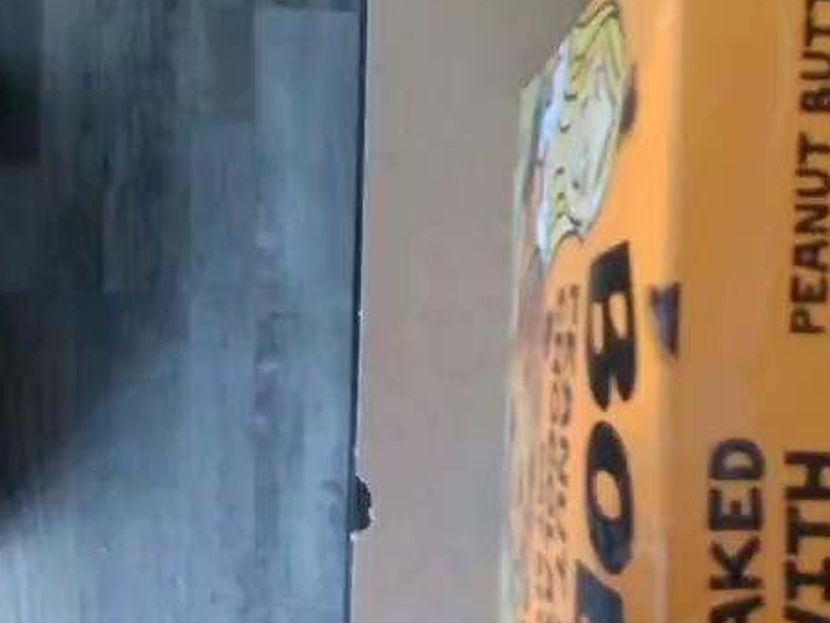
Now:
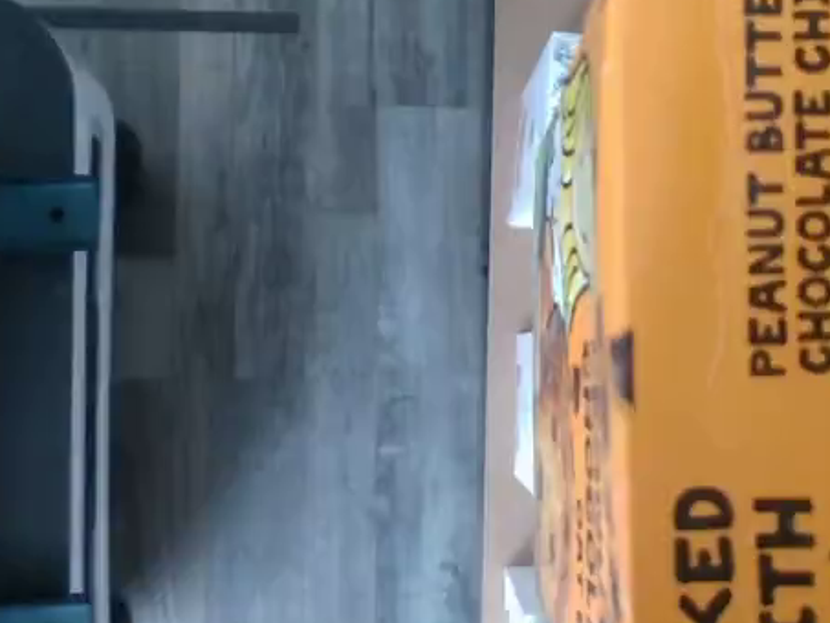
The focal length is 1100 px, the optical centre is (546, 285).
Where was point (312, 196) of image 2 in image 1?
[185, 103]
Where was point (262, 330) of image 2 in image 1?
[133, 242]
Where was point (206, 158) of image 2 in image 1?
[70, 60]
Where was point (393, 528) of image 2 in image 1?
[272, 447]
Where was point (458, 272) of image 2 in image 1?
[342, 184]
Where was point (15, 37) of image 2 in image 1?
out of view
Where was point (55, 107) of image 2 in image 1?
out of view
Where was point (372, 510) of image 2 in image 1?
[251, 428]
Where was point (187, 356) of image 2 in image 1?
[54, 268]
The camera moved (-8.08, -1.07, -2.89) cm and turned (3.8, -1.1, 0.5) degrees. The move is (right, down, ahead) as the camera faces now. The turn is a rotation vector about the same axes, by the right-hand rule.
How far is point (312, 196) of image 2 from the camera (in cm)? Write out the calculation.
In image 1: (185, 103)
Lens distortion: small
Corrected for the turn = (185, 103) rotated by (-3.8, 1.1, -0.5) degrees = (210, 181)
Shift in x = 210 - 312 = -102 px
Pixels from centre = 210 - 546 = -336 px
Depth = (focal length × move right - pixels from centre × move ahead) / shift = (1100 × (-8.08) - (-336) × (-2.89)) / (-102) = (-8888 - 971.04) / (-102) = -9859.04 / (-102) = 96.7 cm
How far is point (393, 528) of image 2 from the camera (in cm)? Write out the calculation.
In image 1: (272, 447)
Lens distortion: small
Corrected for the turn = (272, 447) rotated by (-3.8, 1.1, -0.5) degrees = (293, 524)
Shift in x = 293 - 393 = -100 px
Pixels from centre = 293 - 546 = -253 px
Depth = (focal length × move right - pixels from centre × move ahead) / shift = (1100 × (-8.08) - (-253) × (-2.89)) / (-100) = (-8888 - 731.17) / (-100) = -9619.17 / (-100) = 96.2 cm
